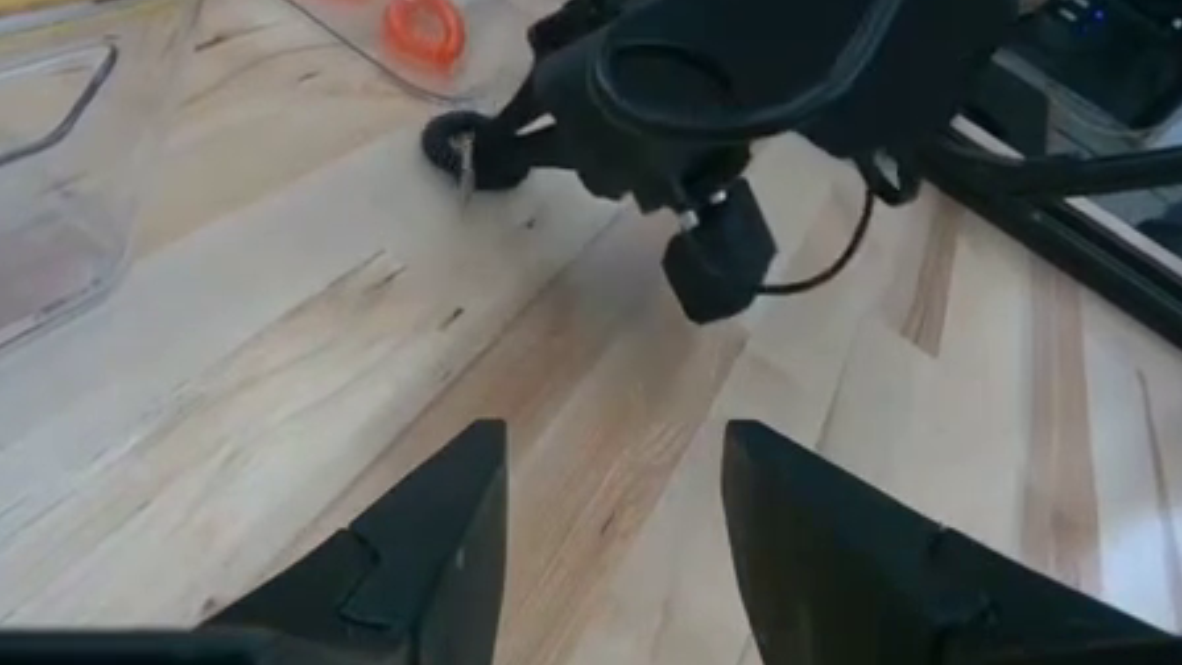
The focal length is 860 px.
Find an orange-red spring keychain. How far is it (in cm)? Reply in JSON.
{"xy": [423, 17], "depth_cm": 45.0}
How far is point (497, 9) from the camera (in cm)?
51.2
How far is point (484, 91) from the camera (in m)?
0.435
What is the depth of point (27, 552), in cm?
19.8
